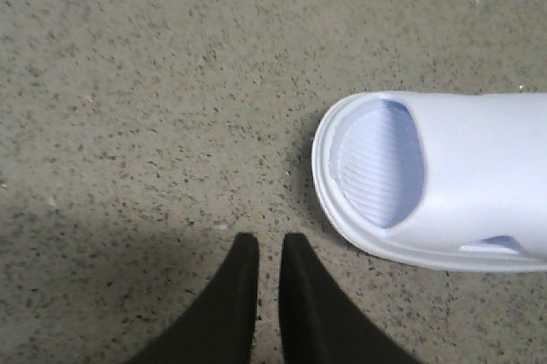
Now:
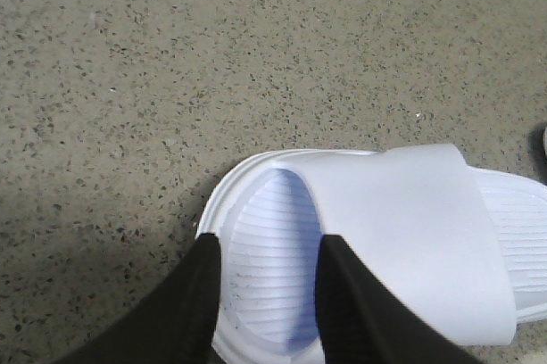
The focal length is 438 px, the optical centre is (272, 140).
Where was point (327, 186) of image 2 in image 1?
[425, 109]
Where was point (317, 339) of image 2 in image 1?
[409, 216]
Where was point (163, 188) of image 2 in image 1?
[290, 111]
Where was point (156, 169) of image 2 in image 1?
[285, 98]
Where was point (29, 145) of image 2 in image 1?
[199, 69]
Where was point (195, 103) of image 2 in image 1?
[318, 54]
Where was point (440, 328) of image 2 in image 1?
[522, 231]
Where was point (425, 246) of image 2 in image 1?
[512, 160]
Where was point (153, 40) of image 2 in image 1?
[289, 7]
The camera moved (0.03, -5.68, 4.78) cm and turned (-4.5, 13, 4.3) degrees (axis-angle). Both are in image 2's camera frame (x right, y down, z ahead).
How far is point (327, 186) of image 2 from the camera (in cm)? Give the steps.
Same point in image 1: (425, 109)
Lens distortion: small
Without the rotation = (425, 109) rotated by (4.5, -13, -4.3) degrees = (317, 69)
Disparity in y = 69 - 186 = -117 px
Pixels from centre = 69 - 140 = -71 px
Depth = (focal length × move down - pixels from centre × move ahead) / disparity = (438 × (-5.68) - (-71) × 4.78) / (-117) = (-2487.84 - (-339.38)) / (-117) = -2148.46 / (-117) = 18.4 cm
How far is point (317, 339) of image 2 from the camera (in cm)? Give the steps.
Same point in image 1: (409, 216)
Lens distortion: small
Without the rotation = (409, 216) rotated by (4.5, -13, -4.3) degrees = (308, 172)
Disparity in y = 172 - 339 = -167 px
Pixels from centre = 172 - 140 = 32 px
Depth = (focal length × move down - pixels from centre × move ahead) / disparity = (438 × (-5.68) - 32 × 4.78) / (-167) = (-2487.84 - 152.96) / (-167) = -2640.8 / (-167) = 15.8 cm
